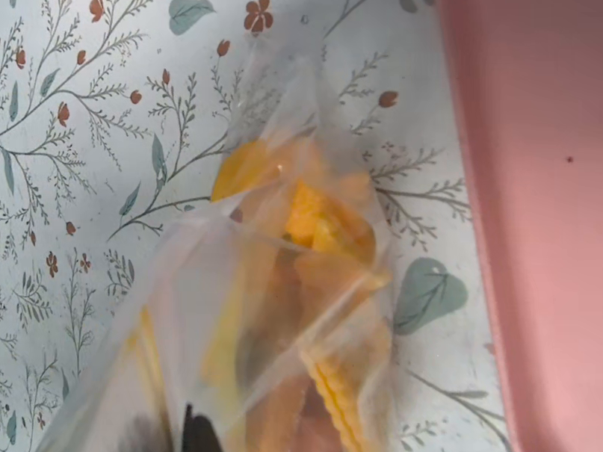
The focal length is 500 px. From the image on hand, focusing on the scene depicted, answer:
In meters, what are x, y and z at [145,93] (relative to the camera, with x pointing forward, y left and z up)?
(0.263, 0.087, 0.068)

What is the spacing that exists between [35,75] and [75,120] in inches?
2.40

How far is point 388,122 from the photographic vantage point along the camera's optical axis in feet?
0.637

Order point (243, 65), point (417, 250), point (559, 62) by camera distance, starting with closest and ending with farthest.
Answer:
1. point (559, 62)
2. point (417, 250)
3. point (243, 65)

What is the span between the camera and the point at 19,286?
37.6cm

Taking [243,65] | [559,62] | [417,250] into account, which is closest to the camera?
[559,62]

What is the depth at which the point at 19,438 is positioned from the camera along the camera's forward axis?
403 millimetres

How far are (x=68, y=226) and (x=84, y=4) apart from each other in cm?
14.0

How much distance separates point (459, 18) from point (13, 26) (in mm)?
324

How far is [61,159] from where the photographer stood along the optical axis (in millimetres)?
319

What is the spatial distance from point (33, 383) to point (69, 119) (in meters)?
0.205

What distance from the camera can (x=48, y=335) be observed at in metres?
0.355

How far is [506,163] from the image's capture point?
0.174m

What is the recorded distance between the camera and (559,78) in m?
0.164

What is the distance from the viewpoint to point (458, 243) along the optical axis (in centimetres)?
18.9

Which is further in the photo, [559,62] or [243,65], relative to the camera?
[243,65]

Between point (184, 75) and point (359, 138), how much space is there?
0.100m

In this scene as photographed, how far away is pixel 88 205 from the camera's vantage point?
0.308 m

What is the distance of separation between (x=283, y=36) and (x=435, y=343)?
12.3 centimetres

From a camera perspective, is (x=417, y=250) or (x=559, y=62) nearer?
(x=559, y=62)

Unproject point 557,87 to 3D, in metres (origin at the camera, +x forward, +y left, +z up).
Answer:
(0.164, -0.071, 0.039)

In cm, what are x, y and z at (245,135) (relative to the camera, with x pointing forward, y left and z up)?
(22.9, 2.7, 3.9)
